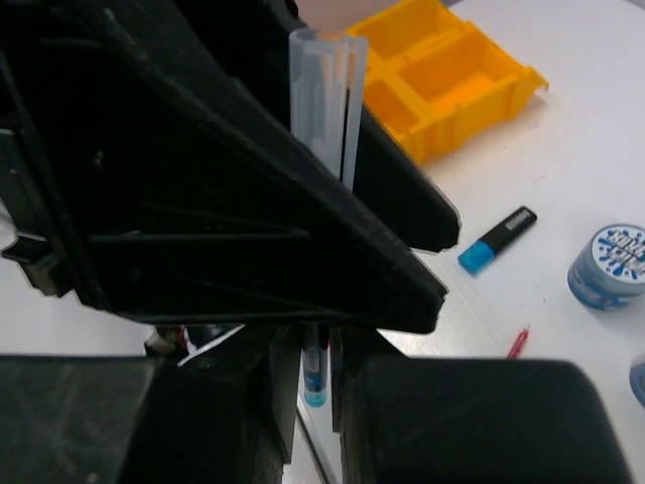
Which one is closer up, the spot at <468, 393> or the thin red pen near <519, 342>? the spot at <468, 393>
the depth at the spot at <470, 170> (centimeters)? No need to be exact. 52 centimeters
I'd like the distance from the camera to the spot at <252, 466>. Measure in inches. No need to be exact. 3 inches
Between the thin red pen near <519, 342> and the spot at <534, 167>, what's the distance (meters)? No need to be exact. 0.23 meters
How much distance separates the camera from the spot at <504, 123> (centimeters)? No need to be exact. 54 centimeters
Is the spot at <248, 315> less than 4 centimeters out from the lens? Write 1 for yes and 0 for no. 0
